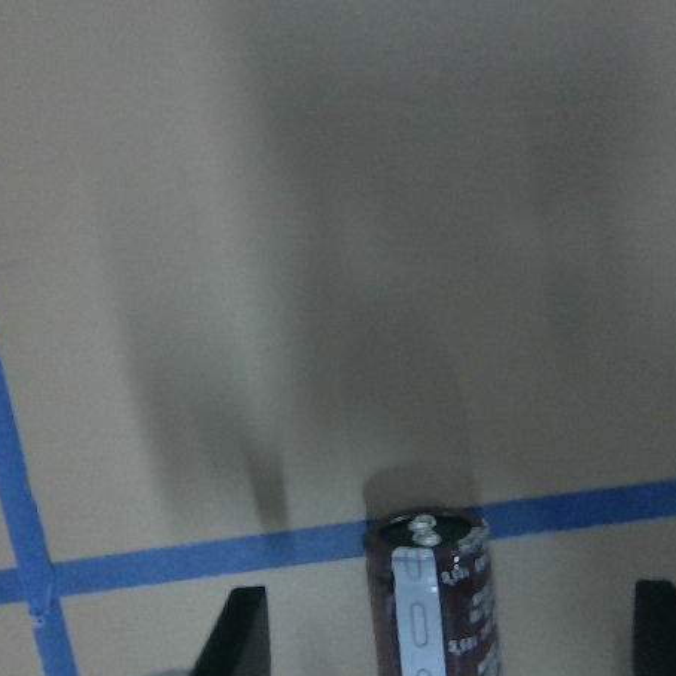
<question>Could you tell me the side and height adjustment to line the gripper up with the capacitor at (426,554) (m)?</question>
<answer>left by 0.004 meters, up by 0.009 meters</answer>
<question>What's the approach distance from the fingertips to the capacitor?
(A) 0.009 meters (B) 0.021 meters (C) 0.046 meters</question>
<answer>A</answer>
